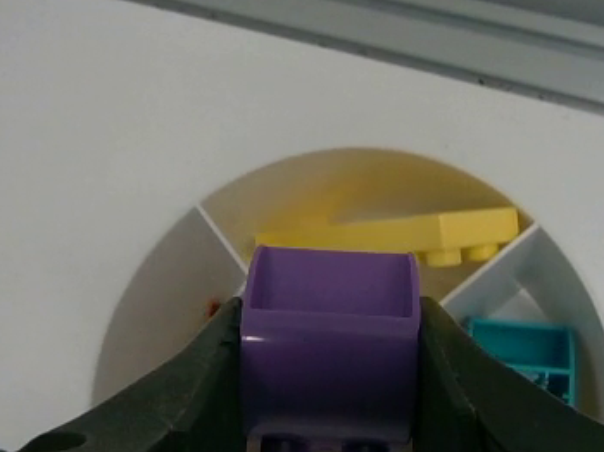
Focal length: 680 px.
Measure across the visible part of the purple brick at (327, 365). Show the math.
Actual size ~ 3.9 cm
Edge pixels: (323, 449), (334, 251)
Size in the image = sqrt((334 - 323)**2 + (449 - 251)**2) = 198 px
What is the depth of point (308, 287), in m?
0.14
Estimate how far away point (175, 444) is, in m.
0.07
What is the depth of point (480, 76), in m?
0.33
